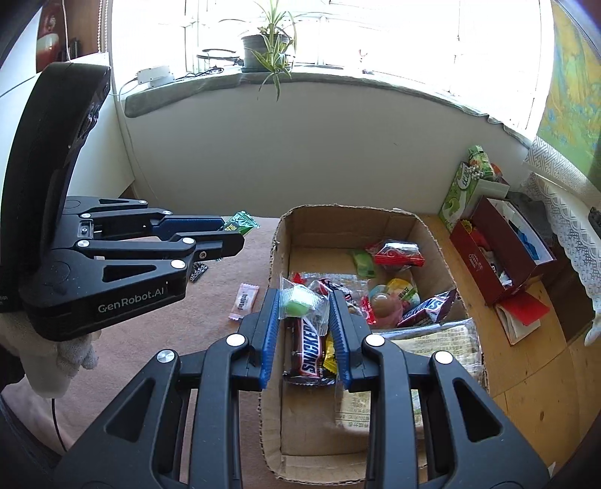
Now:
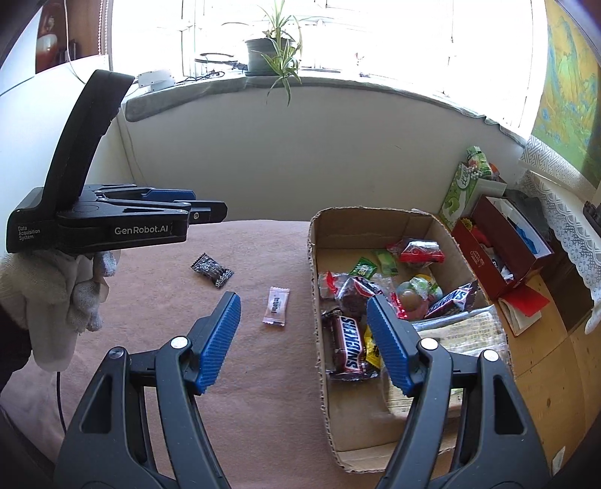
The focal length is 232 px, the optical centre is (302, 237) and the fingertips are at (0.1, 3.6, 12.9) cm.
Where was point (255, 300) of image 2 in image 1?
[224, 296]
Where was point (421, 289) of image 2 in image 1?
[396, 294]
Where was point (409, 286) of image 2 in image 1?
[384, 290]
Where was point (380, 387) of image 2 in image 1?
[335, 395]
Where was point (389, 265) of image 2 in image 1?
[366, 267]
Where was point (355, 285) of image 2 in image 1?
[320, 287]
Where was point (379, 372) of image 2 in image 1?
[335, 379]
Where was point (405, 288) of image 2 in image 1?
[379, 292]
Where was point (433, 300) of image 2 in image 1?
[408, 307]
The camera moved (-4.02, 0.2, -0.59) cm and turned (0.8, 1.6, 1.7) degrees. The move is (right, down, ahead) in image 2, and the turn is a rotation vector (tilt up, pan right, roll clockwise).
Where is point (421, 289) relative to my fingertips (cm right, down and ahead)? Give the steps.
Match in image 1: (396, 294)
Lens distortion: too large to triangulate
Depth by eye ≈ 21.9 cm
Right of the camera ≈ 12.7 cm
Down from the camera ≈ 5.5 cm
From the fingertips = (right, down, depth) - fingertips = (12.7, 5.5, 21.9) - (0.1, 3.6, 12.9) = (12.6, 1.9, 9.0) cm
Between the fingers? no
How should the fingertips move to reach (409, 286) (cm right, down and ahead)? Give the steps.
Match in image 1: (384, 290)
Lens distortion: too large to triangulate
Depth by eye ≈ 22.8 cm
Right of the camera ≈ 11.7 cm
Down from the camera ≈ 5.4 cm
From the fingertips = (right, down, depth) - fingertips = (11.7, 5.4, 22.8) - (0.1, 3.6, 12.9) = (11.6, 1.8, 9.9) cm
Between the fingers? no
